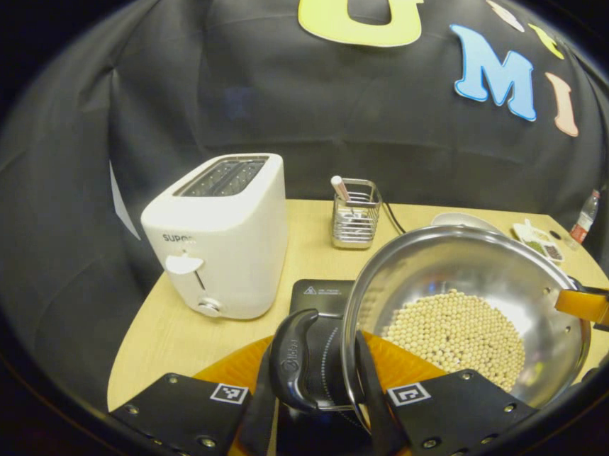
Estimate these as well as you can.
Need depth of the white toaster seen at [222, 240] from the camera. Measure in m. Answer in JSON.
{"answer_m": 0.189}
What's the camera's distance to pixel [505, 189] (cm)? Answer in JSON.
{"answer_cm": 52.5}
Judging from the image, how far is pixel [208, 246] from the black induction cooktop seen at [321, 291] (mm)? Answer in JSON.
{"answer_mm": 143}
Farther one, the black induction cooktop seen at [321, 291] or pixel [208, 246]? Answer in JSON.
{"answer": "black induction cooktop seen at [321, 291]"}
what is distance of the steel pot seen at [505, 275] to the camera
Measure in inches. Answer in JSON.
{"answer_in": 7.5}
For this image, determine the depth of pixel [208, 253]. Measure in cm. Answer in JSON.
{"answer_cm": 19.5}
